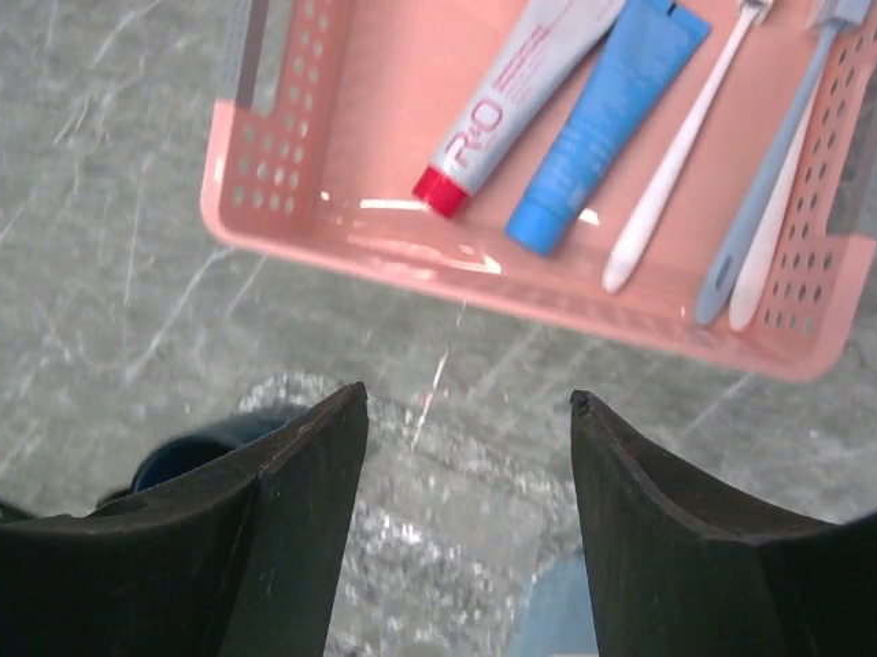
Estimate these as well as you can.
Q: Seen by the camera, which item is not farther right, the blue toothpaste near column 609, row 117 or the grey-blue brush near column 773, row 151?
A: The blue toothpaste.
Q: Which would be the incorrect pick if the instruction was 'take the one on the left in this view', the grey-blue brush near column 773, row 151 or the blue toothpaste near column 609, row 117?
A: The grey-blue brush.
